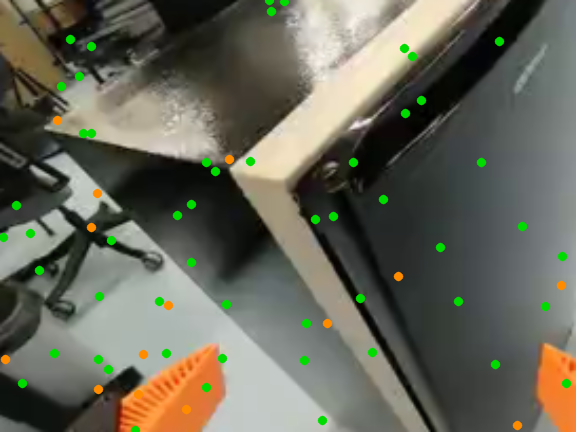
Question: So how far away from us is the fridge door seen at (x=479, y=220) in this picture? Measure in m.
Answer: From where the picture was taken, the fridge door seen at (x=479, y=220) is about 0.306 metres away.

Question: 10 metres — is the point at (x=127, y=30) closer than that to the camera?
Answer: Yes.

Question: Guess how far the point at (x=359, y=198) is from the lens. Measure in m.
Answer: From the viewpoint of this photo, the point at (x=359, y=198) is 0.208 metres away.

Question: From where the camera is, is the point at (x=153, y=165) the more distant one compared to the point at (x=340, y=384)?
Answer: No.

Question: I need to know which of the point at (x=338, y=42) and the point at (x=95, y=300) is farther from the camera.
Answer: Given the point at (x=338, y=42) and the point at (x=95, y=300), the farther one from the lens is the point at (x=95, y=300).

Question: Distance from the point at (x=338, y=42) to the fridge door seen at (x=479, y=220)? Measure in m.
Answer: Measured point to point, the fridge door seen at (x=479, y=220) and the point at (x=338, y=42) are 0.181 metres apart.

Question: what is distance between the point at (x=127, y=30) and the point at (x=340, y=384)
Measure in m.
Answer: The point at (x=127, y=30) and the point at (x=340, y=384) are 4.820 metres apart.

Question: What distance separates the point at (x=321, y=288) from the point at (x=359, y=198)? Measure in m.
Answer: The point at (x=321, y=288) and the point at (x=359, y=198) are 0.112 metres apart.

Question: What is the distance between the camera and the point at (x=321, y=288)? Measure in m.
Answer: Relative to the camera, the point at (x=321, y=288) sits at a depth of 0.300 metres.

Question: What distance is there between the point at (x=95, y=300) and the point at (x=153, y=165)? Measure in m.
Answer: A straight line from the point at (x=95, y=300) to the point at (x=153, y=165) would be 1.556 metres long.

